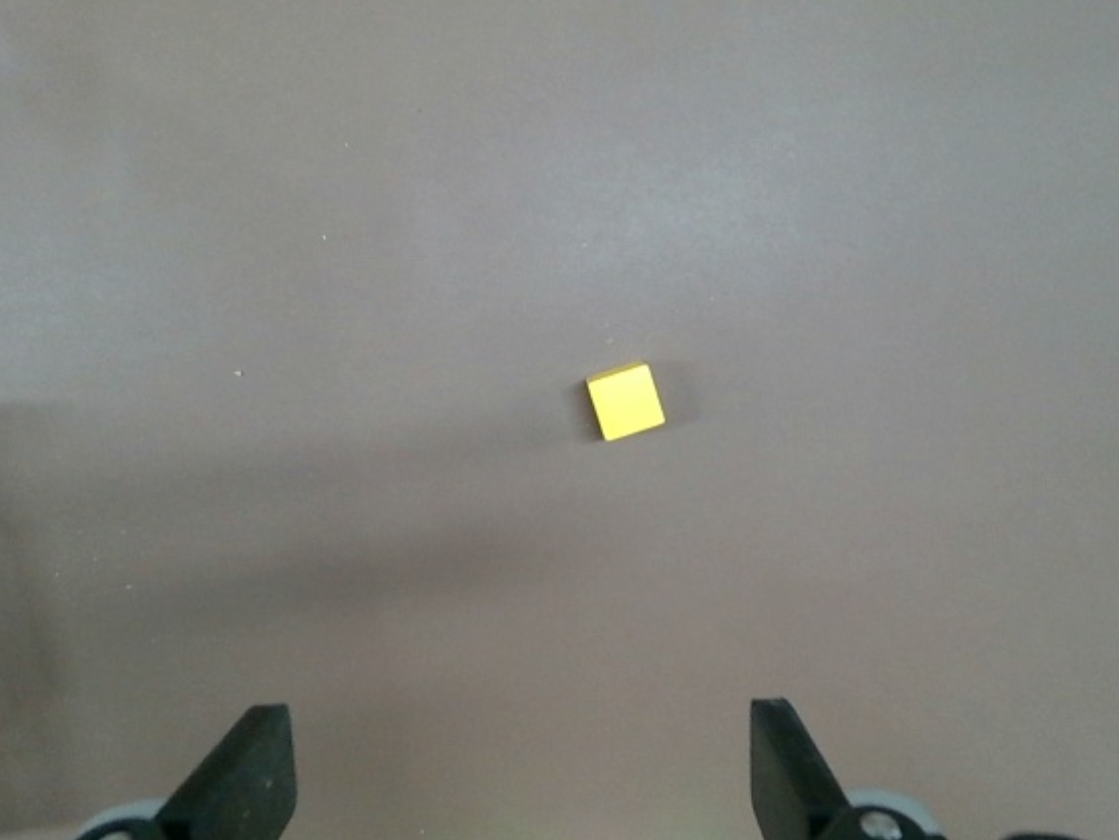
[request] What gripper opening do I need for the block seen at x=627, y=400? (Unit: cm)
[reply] 5.1
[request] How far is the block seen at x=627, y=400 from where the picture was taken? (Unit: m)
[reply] 0.619
